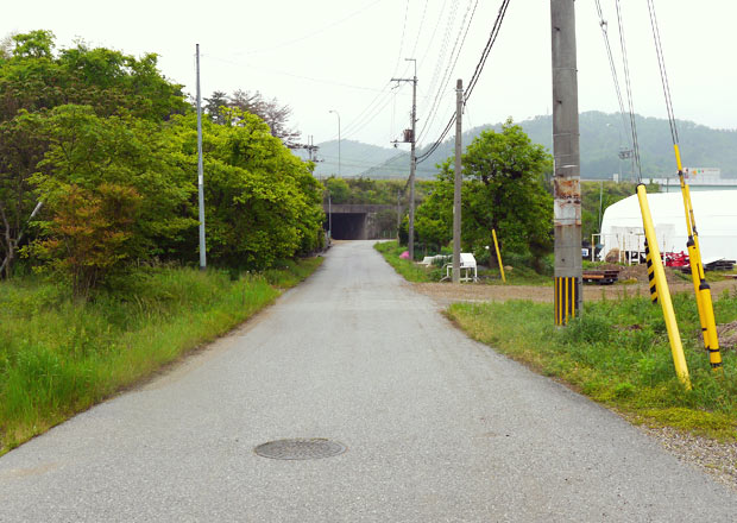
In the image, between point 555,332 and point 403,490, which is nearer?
point 403,490

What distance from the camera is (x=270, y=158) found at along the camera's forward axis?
90.1ft

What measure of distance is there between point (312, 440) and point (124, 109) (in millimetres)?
15626

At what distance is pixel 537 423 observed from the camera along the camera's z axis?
20.5ft

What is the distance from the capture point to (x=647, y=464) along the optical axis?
5.01 m

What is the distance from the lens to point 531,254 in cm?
3969

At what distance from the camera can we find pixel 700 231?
41.9 m

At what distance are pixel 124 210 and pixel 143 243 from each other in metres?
1.35

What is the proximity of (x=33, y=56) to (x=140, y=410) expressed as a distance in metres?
27.9

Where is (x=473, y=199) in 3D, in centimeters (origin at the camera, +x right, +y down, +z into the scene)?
(548, -325, 3325)

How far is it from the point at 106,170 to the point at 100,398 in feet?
24.2

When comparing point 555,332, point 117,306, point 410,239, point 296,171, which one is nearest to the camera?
point 555,332

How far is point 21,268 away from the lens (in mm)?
19594

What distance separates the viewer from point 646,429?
5.98m

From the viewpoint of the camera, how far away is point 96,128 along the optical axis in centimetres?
1377

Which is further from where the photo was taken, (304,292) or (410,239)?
(410,239)

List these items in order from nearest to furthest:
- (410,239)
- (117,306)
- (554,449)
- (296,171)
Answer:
(554,449)
(117,306)
(296,171)
(410,239)

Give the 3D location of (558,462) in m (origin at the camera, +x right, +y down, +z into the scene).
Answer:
(1.50, 1.59, 5.04)

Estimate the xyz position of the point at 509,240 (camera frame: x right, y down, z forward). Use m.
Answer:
(7.33, -1.08, 33.25)

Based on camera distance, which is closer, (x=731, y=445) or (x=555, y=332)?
(x=731, y=445)

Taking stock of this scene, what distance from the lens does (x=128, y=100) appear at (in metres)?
26.2

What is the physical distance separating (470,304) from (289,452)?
41.8ft

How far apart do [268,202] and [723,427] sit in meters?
22.4
